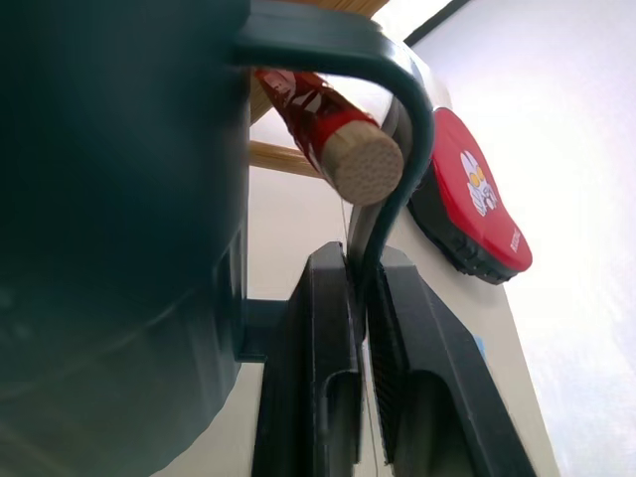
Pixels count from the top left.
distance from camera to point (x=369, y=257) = 7.2cm
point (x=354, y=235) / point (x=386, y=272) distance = 0.9cm
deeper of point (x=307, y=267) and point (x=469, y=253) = point (x=469, y=253)
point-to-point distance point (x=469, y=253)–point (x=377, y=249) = 39.6cm
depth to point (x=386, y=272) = 7.3cm
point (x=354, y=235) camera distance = 7.6cm
